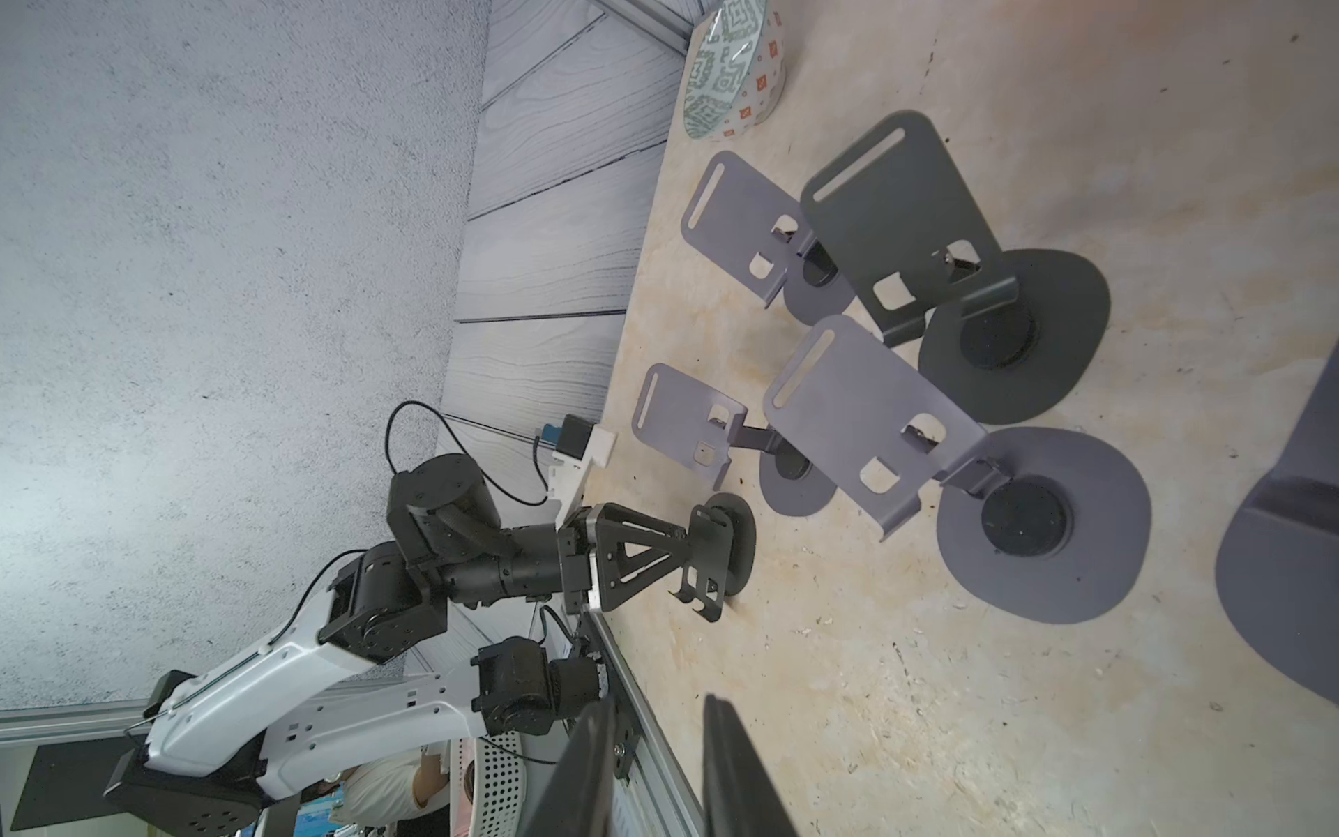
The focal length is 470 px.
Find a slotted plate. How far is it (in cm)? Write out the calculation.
Position in the image: (844, 408)
Edge pixels: (818, 469), (913, 369)
Span in the image = sqrt((913 - 818)^2 + (469 - 369)^2) = 138 px
Physical span: about 5.7 cm
Distance = focal length * physical span / span in the image = 470 * 5.7 / 138 = 19.4 cm
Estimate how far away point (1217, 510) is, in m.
0.172
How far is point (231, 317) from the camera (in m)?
0.549
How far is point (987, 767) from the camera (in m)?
0.225
